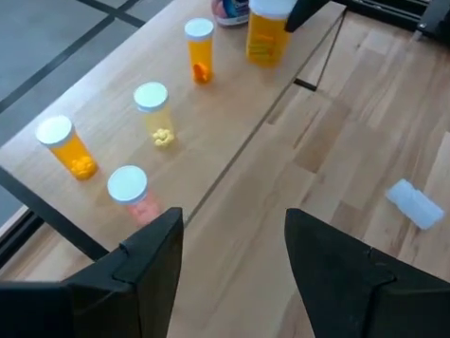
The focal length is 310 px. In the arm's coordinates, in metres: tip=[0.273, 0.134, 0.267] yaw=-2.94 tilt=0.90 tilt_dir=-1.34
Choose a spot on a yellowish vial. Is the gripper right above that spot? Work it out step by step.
Yellowish vial: at (152, 114)
Spot straight below the gripper: (234, 315)
Gap right in the image ≈ -0.062 m
Gap up in the image ≈ 0.125 m
Image right, in the arm's axes = (cos(yaw), sin(yaw)) = (cos(-2.94), sin(-2.94)) = (-0.980, -0.200)
Image up, in the arm's axes = (-sin(yaw), cos(yaw)) = (0.200, -0.980)
Move = gap right × image right + gap up × image up = -0.062 × (-0.980, -0.200) + 0.125 × (0.200, -0.980) = (0.086, -0.110) m
New position = tip + move = (0.273, 0.134) + (0.086, -0.110) = (0.359, 0.024) m
Distance to move = √(0.086² + (-0.110)²) = 0.140 m
Lined up (within 0.02 m)? 0.140 ≥ 0.02, so no
